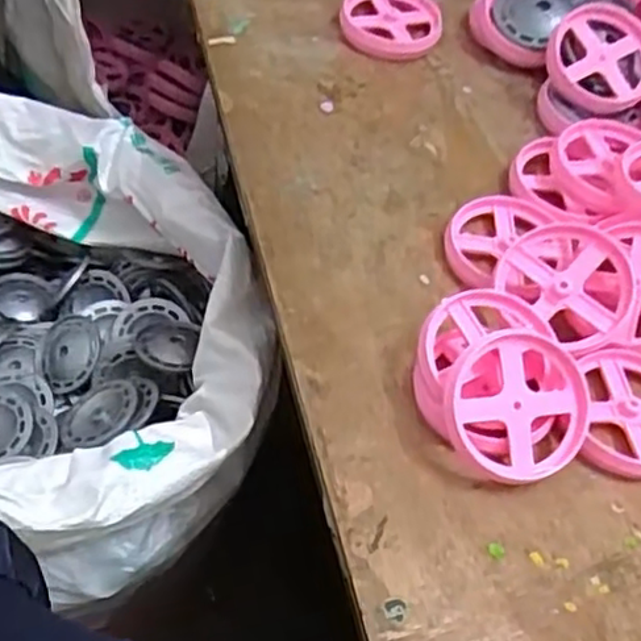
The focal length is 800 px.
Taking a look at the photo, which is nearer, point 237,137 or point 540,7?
point 237,137

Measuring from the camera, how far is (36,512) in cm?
38.1

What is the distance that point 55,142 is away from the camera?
61.3 cm

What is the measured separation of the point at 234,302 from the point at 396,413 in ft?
0.481

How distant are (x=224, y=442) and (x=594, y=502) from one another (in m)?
0.183

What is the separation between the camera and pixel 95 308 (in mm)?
566

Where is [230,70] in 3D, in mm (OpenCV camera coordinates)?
(-55, -150, 505)

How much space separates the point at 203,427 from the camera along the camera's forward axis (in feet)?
1.425

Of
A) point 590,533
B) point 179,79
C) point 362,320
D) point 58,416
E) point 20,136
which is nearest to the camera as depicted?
point 590,533

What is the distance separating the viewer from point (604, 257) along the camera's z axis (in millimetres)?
401

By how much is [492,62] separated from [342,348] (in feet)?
0.867

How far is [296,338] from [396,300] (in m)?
0.059

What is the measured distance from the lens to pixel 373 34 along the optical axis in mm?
542

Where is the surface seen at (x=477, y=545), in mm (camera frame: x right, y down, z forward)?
(65, 94, 330)

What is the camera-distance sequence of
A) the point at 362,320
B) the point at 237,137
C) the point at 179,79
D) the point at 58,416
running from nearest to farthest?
the point at 362,320 < the point at 237,137 < the point at 58,416 < the point at 179,79

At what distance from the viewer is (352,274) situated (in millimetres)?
415

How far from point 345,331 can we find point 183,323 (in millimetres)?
197

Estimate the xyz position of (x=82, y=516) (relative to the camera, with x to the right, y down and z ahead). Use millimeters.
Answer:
(-118, 97, 379)

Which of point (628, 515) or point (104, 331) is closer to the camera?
point (628, 515)

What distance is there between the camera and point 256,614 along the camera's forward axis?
554mm

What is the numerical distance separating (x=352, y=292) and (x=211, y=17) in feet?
0.767

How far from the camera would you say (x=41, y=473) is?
401 millimetres
